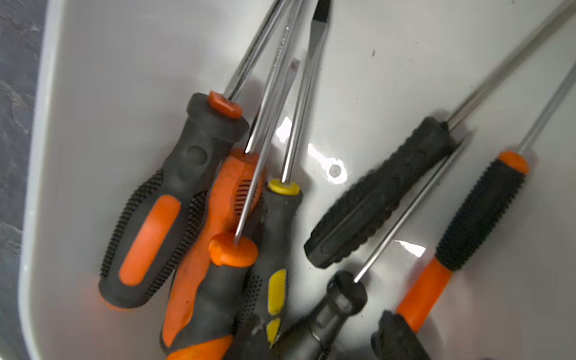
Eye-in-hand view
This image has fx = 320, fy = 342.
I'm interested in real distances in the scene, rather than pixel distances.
spatial distance the point at <220, 159> to the point at <417, 282> = 9.4 cm
the point at <220, 159> depth from viewpoint = 13.0 cm
range to the point at <417, 282> = 13.3 cm
estimated depth of the point at <348, 32> = 12.6 cm
the point at <238, 36> observed depth = 13.6 cm
the point at <481, 186> depth estimate = 11.4 cm
distance from camera to the point at <35, 347> = 12.9 cm
Euclidean the point at <348, 32>–the point at <425, 97> = 4.0 cm
